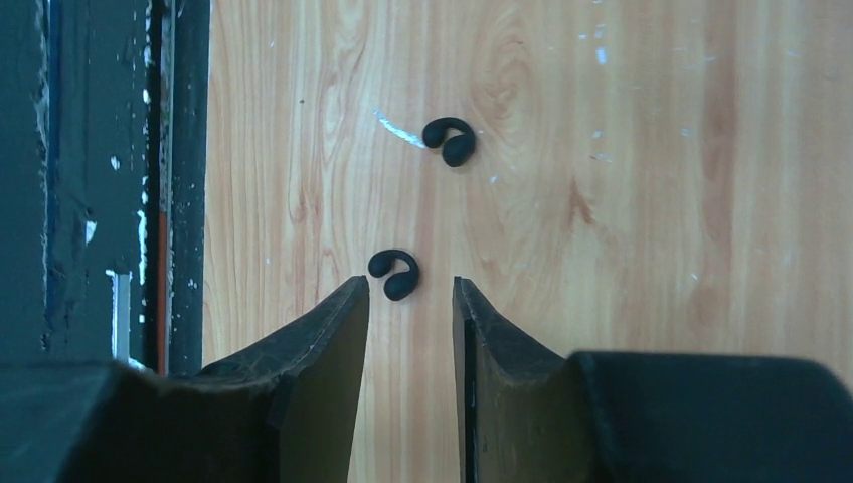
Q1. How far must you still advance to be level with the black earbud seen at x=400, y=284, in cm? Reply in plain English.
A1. To be level with the black earbud seen at x=400, y=284, the gripper must still advance 4 cm.

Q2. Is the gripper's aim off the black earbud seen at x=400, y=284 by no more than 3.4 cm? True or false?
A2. False

